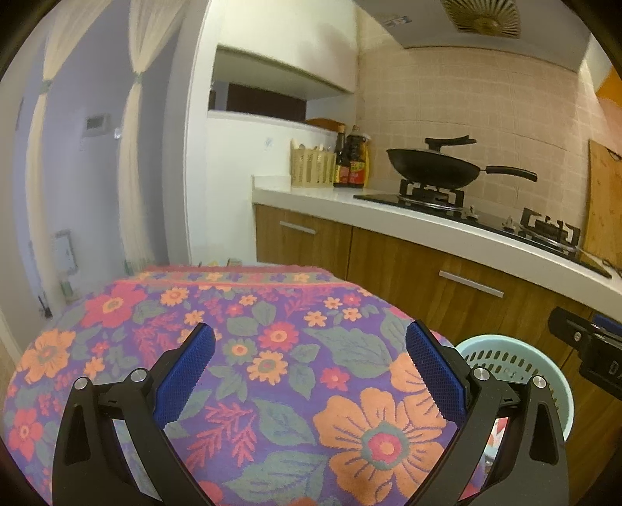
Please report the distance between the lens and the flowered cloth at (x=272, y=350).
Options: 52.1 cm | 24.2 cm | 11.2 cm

24.2 cm

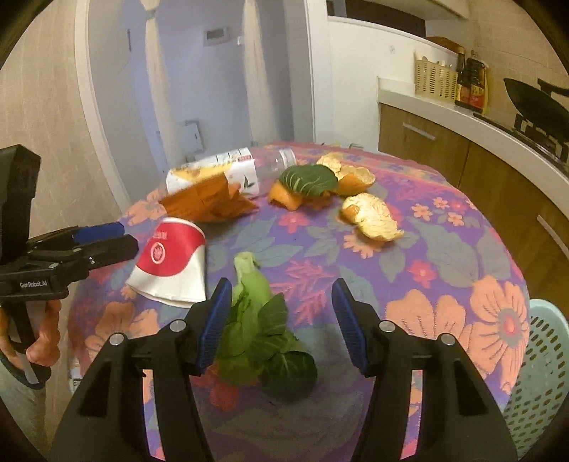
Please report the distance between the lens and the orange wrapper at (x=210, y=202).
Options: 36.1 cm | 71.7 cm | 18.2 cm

18.2 cm

